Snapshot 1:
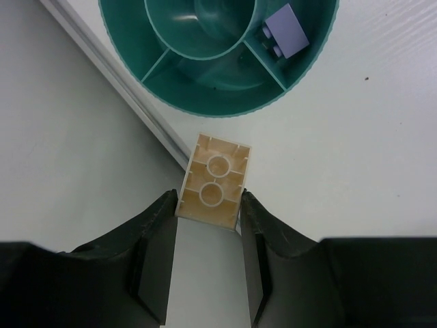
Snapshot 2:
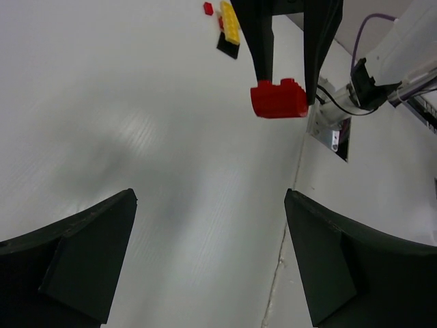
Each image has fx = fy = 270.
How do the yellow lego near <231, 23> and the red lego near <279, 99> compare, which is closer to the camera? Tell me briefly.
I'd say the red lego.
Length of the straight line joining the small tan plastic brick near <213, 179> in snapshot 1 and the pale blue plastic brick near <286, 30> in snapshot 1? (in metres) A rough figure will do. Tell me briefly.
roughly 0.12 metres
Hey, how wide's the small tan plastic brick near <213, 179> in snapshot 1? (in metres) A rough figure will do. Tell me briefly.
roughly 0.03 metres
